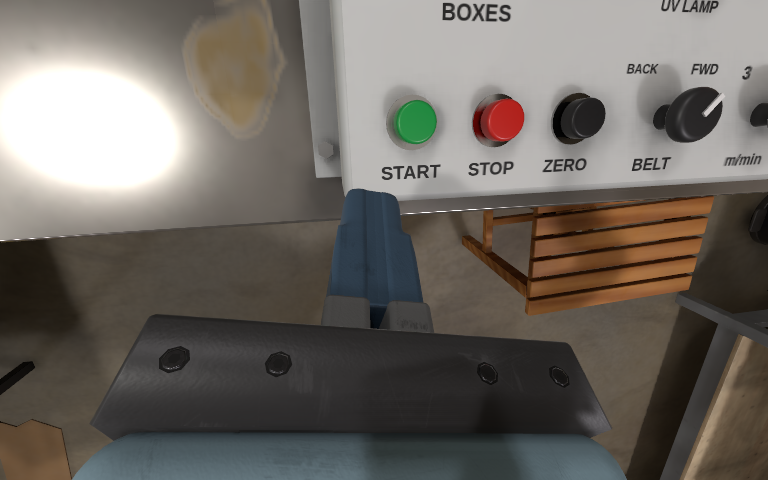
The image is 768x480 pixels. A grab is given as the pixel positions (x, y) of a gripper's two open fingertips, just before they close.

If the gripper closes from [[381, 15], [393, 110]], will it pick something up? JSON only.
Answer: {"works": false, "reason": "finger_hits_object"}

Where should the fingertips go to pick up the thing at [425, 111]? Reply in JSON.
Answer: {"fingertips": [[406, 79], [415, 163]]}

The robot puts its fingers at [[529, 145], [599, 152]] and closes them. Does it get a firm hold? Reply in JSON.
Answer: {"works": false, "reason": "slips"}

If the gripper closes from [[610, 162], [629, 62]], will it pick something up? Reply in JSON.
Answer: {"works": false, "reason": "misses"}

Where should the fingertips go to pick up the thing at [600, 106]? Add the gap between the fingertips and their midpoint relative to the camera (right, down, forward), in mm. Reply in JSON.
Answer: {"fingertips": [[569, 156], [580, 78]], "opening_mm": 44, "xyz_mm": [113, -72, 184]}

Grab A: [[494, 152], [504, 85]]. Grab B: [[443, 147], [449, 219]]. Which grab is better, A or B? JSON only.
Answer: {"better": "A", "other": "misses"}

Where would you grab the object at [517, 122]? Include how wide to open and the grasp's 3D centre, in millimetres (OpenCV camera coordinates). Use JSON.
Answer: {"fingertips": [[495, 158], [497, 77]], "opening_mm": 43, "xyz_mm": [64, -69, 177]}

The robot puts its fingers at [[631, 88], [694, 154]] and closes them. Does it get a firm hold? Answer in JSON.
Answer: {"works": true}

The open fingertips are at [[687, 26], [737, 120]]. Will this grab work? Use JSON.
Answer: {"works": false, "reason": "misses"}

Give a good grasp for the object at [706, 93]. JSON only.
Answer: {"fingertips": [[659, 160], [680, 69]]}

